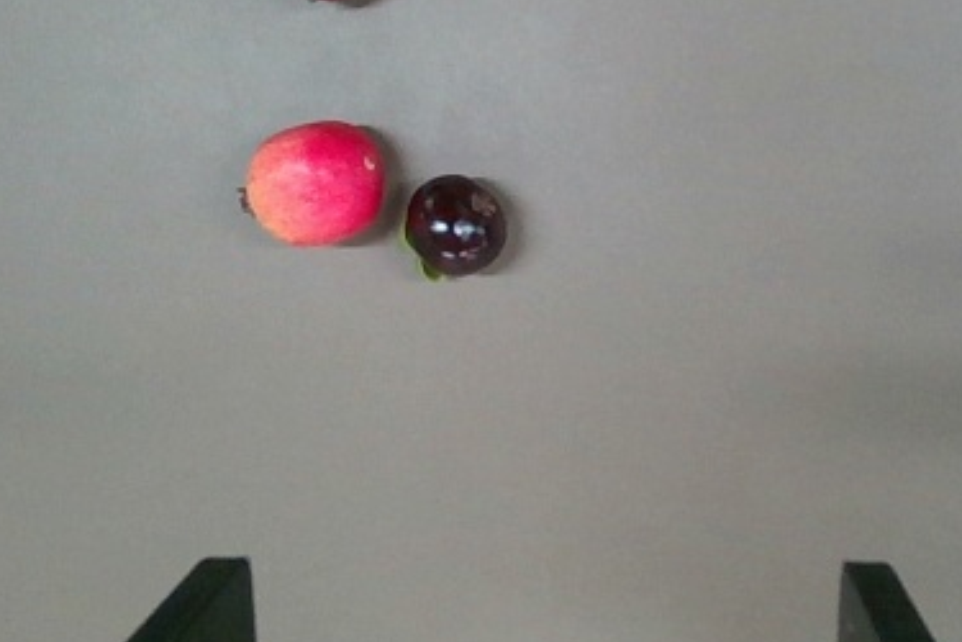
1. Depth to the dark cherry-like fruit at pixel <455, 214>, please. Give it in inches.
around 22.8 inches
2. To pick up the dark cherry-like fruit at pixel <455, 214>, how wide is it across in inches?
around 2.3 inches
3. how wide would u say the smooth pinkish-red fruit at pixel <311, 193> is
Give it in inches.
around 3.0 inches
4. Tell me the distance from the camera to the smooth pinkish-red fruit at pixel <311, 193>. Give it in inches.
around 22.4 inches
